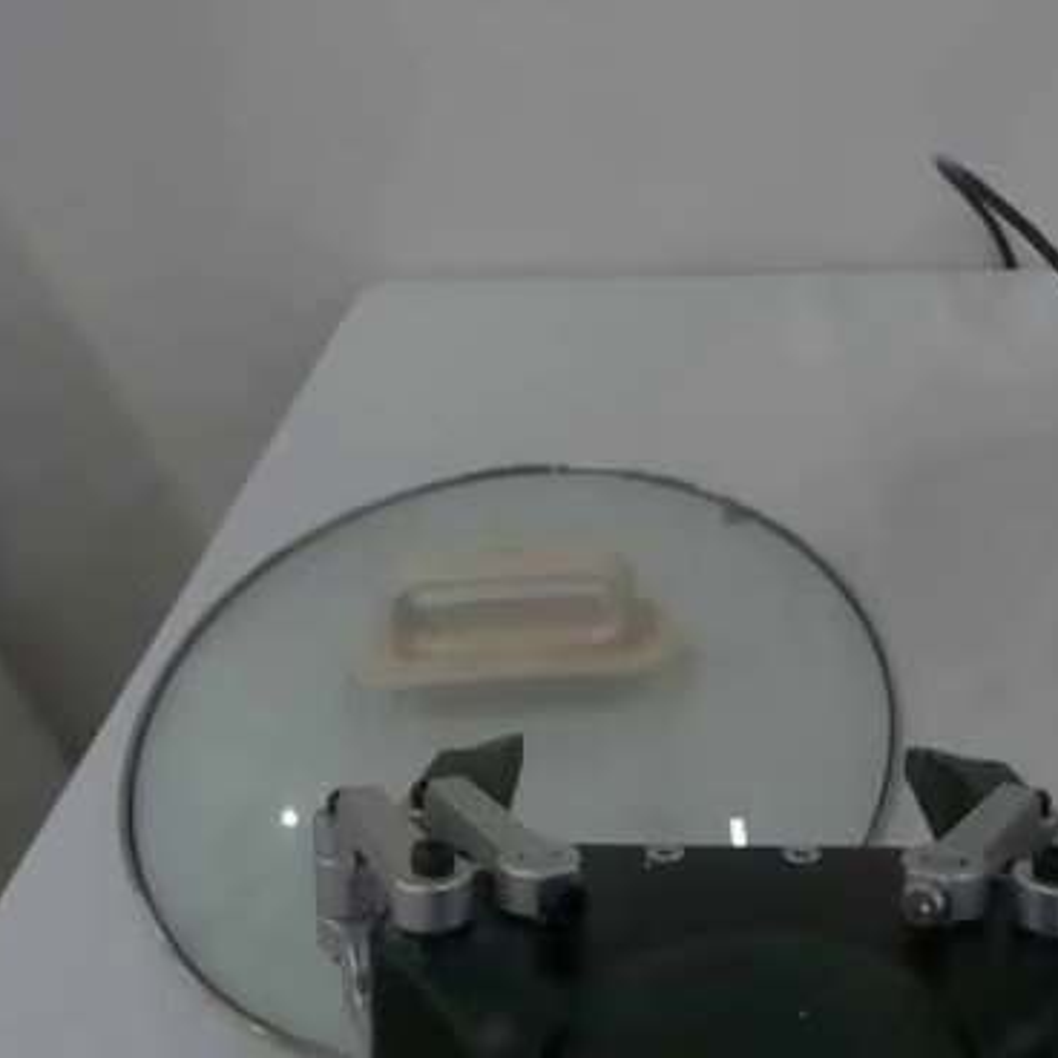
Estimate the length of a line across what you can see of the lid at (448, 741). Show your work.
Actual size: about 27.9 cm
Edge pixels: (133, 872), (840, 581)
Size in the image = sqrt((840 - 133)^2 + (872 - 581)^2) = 765 px
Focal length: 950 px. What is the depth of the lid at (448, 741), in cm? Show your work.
Distance from the camera = focal length * actual size / size in the image = 950 * 27.9 / 765 = 34.6 cm
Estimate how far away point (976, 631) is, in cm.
38.5
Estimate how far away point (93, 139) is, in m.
0.581
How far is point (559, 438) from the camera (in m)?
0.493
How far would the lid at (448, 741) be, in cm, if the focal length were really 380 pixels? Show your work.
Distance from the camera = focal length * actual size / size in the image = 380 * 27.9 / 765 = 13.9 cm
